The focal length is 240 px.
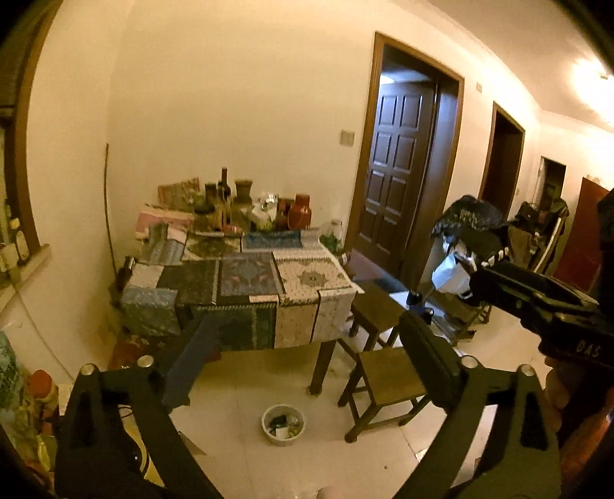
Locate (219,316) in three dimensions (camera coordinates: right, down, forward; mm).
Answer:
(-245, 195, 614)

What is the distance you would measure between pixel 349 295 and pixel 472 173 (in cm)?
170.0

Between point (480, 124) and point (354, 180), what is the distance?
1.331 metres

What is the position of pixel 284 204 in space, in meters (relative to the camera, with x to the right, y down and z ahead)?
(-0.097, -0.187, 1.027)

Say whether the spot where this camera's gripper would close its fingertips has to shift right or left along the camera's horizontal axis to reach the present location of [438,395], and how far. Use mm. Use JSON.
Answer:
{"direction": "right", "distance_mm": 57}

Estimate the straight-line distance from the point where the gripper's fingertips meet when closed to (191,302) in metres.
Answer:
0.566

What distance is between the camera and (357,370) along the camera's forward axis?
850 mm

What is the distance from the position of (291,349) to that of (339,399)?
16.99 inches

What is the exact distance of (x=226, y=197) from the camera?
1.023 m

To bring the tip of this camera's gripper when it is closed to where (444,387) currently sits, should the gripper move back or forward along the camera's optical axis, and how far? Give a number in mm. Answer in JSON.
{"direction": "back", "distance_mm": 58}

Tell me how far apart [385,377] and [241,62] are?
1522 millimetres

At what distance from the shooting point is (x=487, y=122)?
4.499ft

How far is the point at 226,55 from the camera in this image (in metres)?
0.831

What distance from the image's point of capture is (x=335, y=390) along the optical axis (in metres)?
1.076

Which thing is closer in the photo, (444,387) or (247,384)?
(444,387)

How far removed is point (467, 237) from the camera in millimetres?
1412

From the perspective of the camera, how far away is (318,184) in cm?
130.5

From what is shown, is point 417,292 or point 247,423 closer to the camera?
point 247,423

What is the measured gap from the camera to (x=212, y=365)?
1.089 meters

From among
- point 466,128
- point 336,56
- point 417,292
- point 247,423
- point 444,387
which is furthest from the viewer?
point 417,292

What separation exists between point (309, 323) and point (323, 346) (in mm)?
210

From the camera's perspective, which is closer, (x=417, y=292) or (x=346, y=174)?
(x=346, y=174)

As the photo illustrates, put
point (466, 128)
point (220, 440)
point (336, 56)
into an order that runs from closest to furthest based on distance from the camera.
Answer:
1. point (220, 440)
2. point (336, 56)
3. point (466, 128)

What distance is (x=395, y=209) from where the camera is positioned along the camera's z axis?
2072 millimetres

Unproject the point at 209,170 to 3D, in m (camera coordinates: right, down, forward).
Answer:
(-0.499, -0.393, 1.092)

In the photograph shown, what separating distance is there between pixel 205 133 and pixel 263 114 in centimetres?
30.5

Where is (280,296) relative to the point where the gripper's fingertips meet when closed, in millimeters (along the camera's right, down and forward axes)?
(-74, 108, 535)
